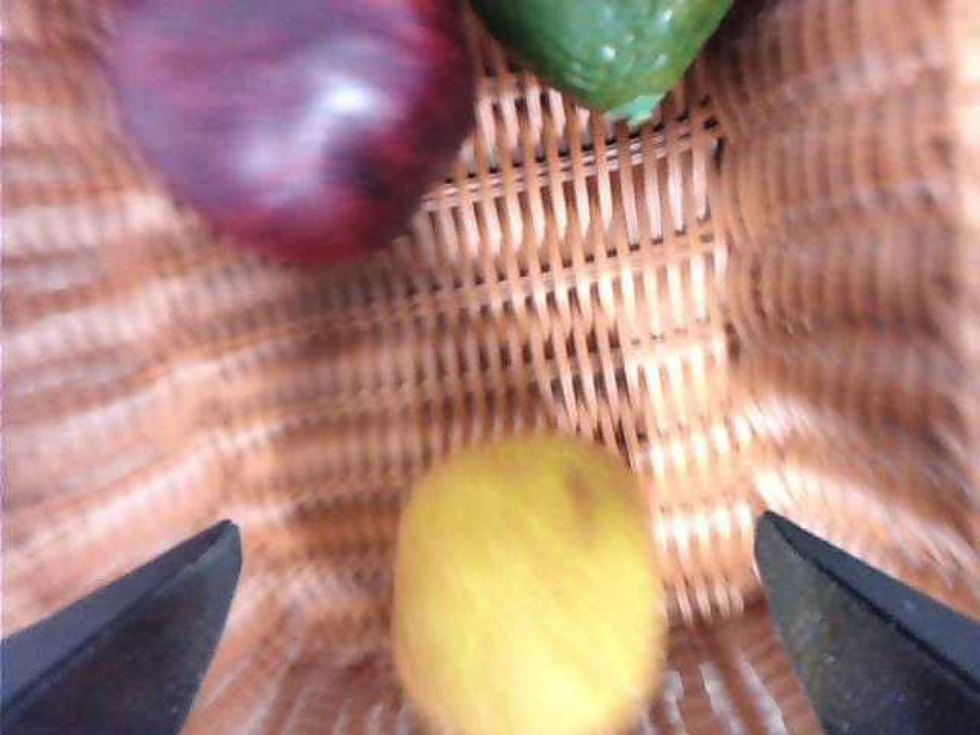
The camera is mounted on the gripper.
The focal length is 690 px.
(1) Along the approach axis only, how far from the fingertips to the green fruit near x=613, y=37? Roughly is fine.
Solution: 2 centimeters forward.
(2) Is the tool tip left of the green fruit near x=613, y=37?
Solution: Yes
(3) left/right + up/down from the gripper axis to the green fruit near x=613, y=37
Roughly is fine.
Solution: 2 centimeters right, 8 centimeters up.
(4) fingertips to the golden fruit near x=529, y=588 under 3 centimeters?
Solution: Yes
